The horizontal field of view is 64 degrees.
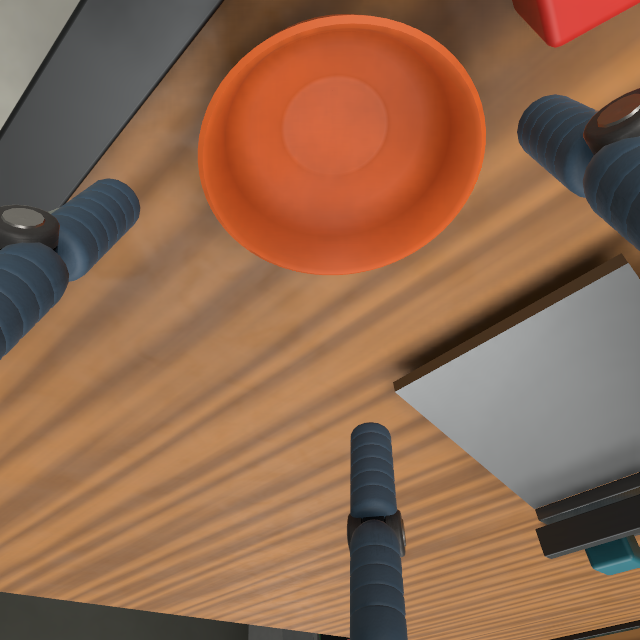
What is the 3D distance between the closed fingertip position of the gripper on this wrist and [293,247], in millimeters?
76

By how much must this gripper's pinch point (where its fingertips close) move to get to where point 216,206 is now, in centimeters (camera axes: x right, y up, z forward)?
(-4.8, 3.1, 4.1)

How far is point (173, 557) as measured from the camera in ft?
2.07

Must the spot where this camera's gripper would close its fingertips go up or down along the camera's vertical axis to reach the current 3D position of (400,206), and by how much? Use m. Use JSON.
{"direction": "up", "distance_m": 0.038}

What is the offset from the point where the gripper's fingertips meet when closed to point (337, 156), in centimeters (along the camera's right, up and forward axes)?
(0.2, 5.9, 6.6)

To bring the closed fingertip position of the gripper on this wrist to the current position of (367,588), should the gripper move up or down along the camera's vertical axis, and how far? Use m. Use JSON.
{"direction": "down", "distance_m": 0.091}

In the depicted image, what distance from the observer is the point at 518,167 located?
0.25 m

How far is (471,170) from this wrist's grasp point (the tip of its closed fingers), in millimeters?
80

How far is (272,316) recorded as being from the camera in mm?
318

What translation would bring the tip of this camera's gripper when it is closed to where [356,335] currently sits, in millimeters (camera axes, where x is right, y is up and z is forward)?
(18, -24, 172)

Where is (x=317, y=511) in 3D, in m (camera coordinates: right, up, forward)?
(-0.003, -0.206, 0.556)

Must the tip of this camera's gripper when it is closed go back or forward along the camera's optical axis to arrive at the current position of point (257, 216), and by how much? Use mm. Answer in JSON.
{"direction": "forward", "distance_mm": 64}

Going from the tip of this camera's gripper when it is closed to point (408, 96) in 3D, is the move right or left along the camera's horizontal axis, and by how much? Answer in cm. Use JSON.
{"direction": "right", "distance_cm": 3.0}

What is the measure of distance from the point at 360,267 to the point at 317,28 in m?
0.10

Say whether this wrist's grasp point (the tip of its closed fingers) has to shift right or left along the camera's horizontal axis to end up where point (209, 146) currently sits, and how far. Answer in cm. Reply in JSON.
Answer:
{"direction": "left", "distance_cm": 4.7}

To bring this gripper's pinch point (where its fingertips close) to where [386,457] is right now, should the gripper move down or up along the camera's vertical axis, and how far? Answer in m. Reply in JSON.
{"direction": "down", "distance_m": 0.064}

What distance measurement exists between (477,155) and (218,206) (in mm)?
103

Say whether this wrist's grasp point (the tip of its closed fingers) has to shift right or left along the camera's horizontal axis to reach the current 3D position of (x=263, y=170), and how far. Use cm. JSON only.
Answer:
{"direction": "left", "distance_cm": 3.1}

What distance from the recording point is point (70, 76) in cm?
19.3

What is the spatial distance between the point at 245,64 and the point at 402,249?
104mm
